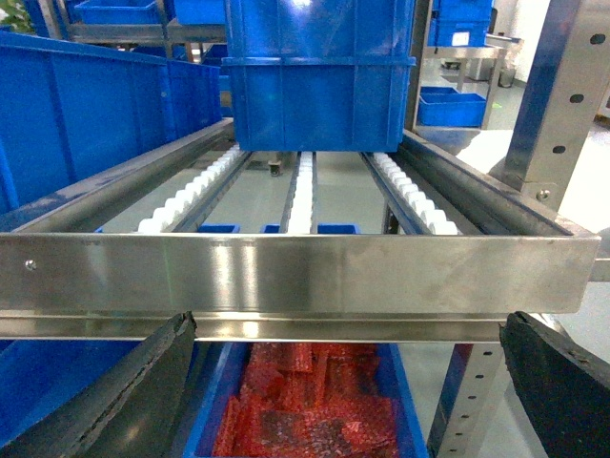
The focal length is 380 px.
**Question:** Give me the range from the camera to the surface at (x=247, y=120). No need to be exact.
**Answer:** ~73 cm

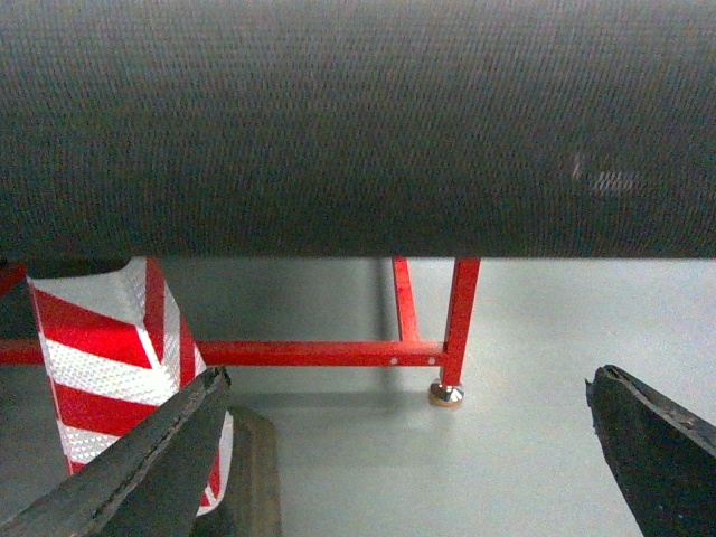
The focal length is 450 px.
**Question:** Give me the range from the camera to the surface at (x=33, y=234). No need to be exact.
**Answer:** ~13 cm

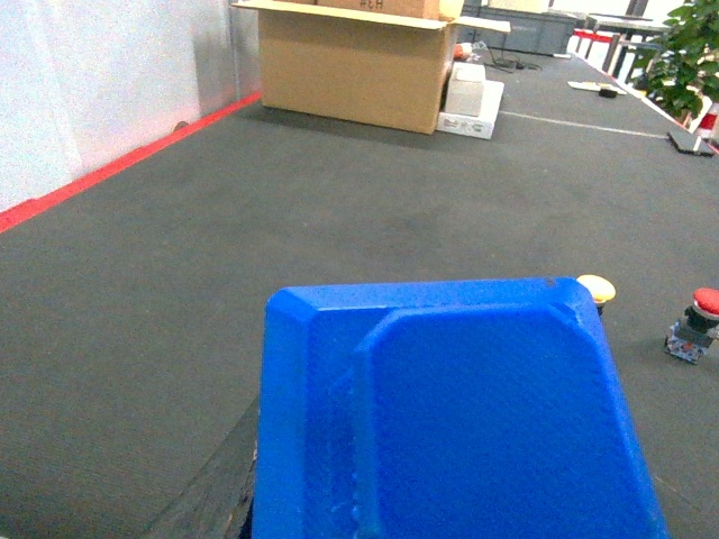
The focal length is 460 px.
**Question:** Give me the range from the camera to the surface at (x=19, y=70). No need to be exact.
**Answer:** ~65 cm

